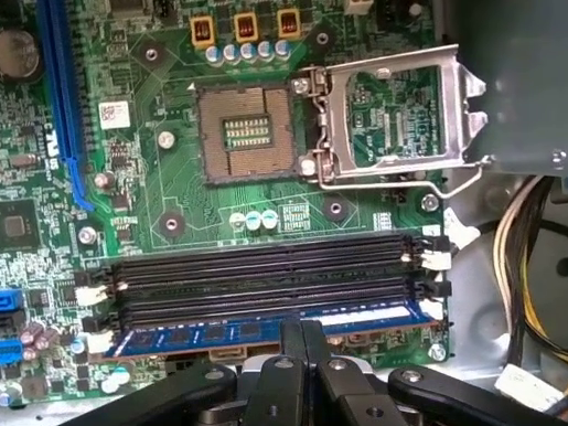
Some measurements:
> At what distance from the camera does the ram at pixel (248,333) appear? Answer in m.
approx. 0.184 meters
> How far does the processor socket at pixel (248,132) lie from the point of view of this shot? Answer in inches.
approx. 7.6 inches
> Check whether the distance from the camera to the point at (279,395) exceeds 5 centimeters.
yes
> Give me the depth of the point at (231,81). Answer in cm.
approx. 19.0 centimeters
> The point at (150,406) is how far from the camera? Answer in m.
approx. 0.094 meters
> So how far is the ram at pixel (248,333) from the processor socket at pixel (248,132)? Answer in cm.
approx. 8.7 centimeters
